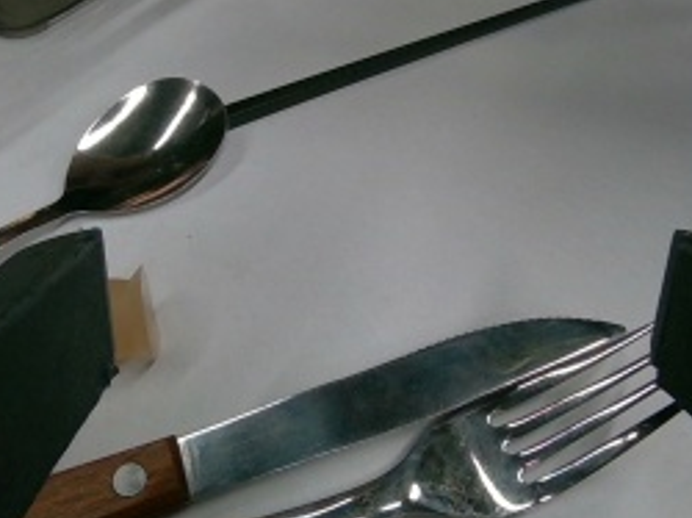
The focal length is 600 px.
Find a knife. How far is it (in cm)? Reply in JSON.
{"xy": [112, 494], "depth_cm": 11.2}
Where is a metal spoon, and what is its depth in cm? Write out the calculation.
Position in the image: (148, 148)
Opposite edges: (152, 81), (198, 179)
Size in pixels = √((198 − 152)² + (179 − 81)²) = 108 px
Real size ≈ 3.3 cm
Depth = focal length × real size ÷ size in pixels = 600 × 3.3 ÷ 108 = 18.3 cm
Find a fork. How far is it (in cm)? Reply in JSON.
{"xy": [460, 477], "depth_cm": 12.1}
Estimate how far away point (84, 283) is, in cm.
8.0
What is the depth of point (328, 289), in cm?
15.4
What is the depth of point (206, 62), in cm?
21.1
